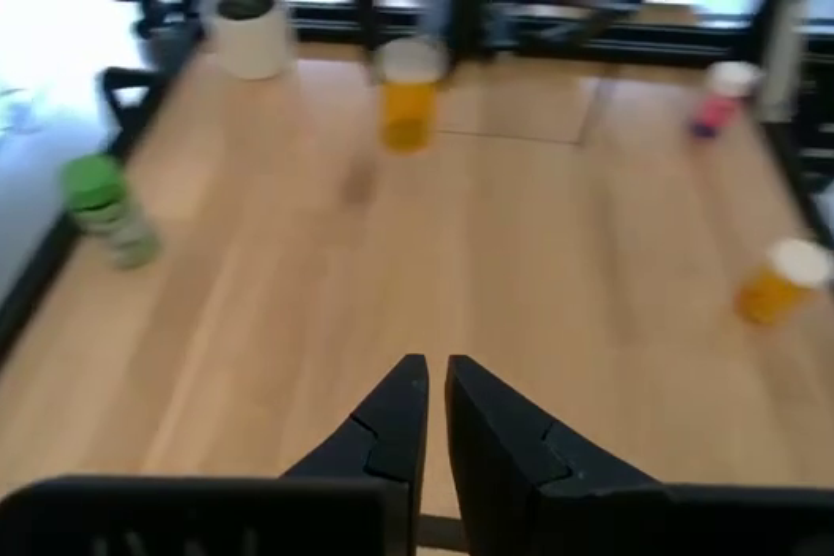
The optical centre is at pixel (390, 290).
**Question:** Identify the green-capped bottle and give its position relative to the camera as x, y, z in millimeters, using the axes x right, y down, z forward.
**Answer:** (-236, -68, 417)

